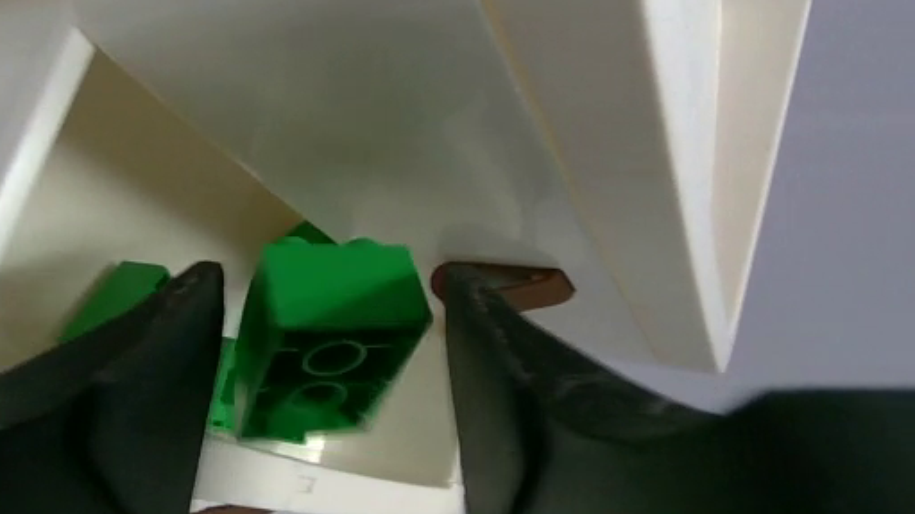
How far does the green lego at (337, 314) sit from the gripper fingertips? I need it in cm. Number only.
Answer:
2.2
